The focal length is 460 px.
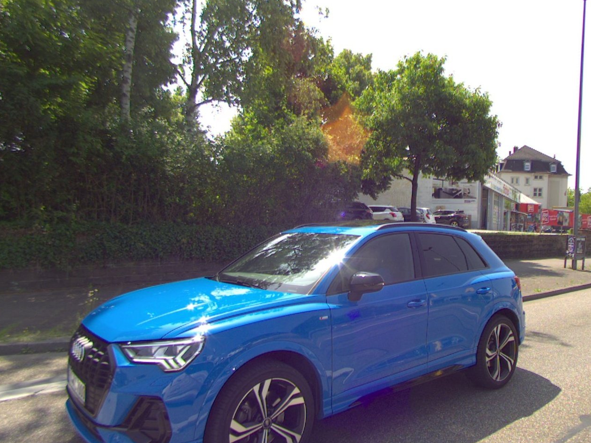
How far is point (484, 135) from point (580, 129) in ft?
11.3

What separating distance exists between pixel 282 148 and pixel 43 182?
560 centimetres

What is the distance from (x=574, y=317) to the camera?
7.66 meters

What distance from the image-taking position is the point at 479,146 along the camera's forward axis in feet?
58.0

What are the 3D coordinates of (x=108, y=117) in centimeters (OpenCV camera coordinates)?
(-439, -236, 1145)

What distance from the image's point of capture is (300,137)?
13490mm

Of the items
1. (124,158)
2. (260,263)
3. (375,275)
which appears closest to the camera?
(375,275)

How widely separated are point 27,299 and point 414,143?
560 inches

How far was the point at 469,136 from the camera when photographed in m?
18.1

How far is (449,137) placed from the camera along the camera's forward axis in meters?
18.0

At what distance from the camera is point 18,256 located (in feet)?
32.0

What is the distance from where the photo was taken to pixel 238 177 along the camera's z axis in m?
13.0

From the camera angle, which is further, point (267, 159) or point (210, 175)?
point (267, 159)

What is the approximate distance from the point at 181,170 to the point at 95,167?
187 centimetres

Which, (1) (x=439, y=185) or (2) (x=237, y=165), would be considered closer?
(2) (x=237, y=165)

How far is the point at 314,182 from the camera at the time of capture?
14.2 m

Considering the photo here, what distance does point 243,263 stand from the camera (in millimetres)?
4479

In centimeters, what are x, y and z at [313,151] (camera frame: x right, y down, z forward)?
(55, -197, 1370)

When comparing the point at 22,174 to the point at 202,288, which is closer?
the point at 202,288

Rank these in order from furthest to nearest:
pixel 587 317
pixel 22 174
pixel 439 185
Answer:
1. pixel 439 185
2. pixel 22 174
3. pixel 587 317

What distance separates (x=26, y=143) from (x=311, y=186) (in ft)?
24.3

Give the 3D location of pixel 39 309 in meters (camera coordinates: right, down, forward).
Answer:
(-4.23, 1.41, 8.07)

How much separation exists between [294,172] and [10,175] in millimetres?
6681
